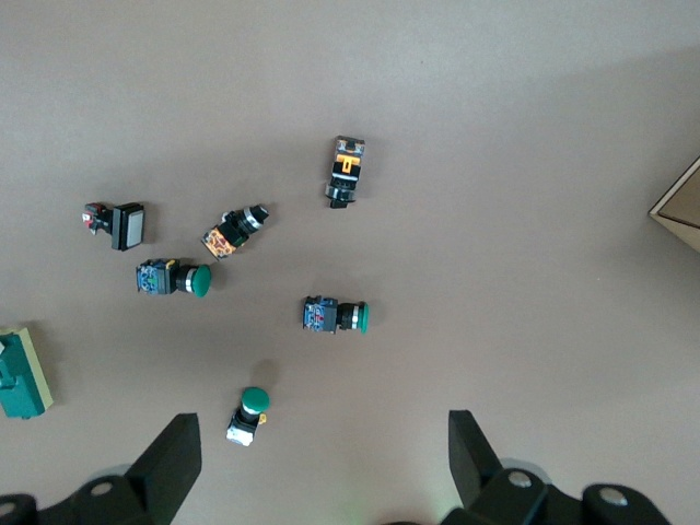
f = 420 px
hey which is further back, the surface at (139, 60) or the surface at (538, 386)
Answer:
The surface at (538, 386), I'd say.
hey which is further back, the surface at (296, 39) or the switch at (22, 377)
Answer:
The switch at (22, 377), I'd say.
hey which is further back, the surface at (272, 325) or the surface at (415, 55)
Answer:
The surface at (272, 325), I'd say.
